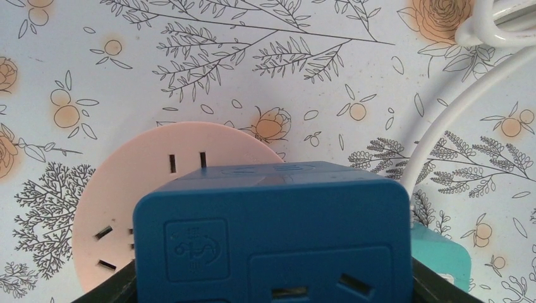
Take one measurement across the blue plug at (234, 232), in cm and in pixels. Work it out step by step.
Real size: about 5.8 cm
Endpoints: (133, 232), (410, 232)
Size in the image = 410 - 133 = 277 px
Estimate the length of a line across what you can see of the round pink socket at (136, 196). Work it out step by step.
Real size: about 8.2 cm
Endpoints: (72, 240), (237, 130)
Size in the image = sqrt((237 - 72)^2 + (240 - 130)^2) = 198 px
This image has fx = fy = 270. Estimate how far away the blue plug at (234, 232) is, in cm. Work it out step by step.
Distance = focal length * real size / size in the image = 270 * 5.8 / 277 = 5.7 cm
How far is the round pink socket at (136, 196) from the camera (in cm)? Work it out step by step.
Distance = focal length * real size / size in the image = 270 * 8.2 / 198 = 11.2 cm
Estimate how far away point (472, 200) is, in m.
0.152
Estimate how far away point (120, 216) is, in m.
0.112
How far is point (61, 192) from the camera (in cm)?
13.8
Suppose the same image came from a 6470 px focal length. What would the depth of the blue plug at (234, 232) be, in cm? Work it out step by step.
Distance = focal length * real size / size in the image = 6470 * 5.8 / 277 = 135.5 cm
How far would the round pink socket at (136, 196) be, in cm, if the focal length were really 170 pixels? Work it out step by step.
Distance = focal length * real size / size in the image = 170 * 8.2 / 198 = 7.0 cm
